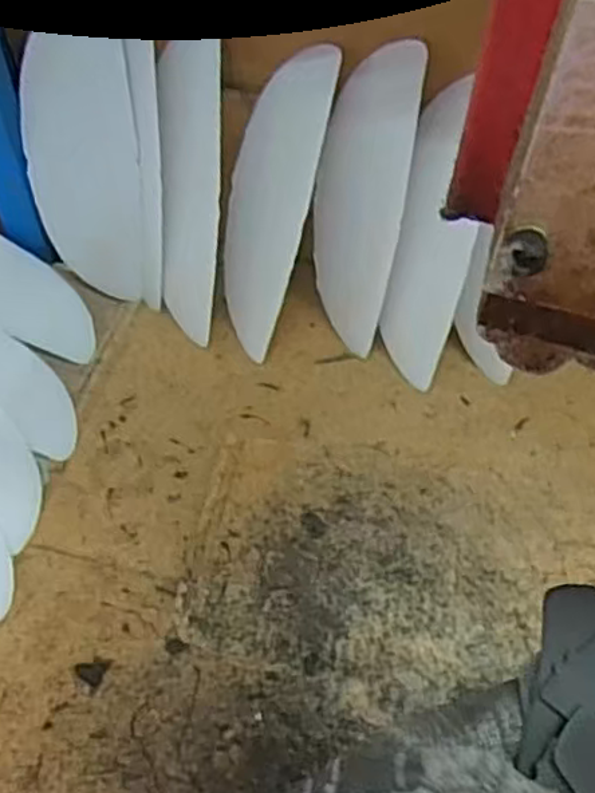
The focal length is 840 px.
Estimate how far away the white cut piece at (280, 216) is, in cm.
53.7
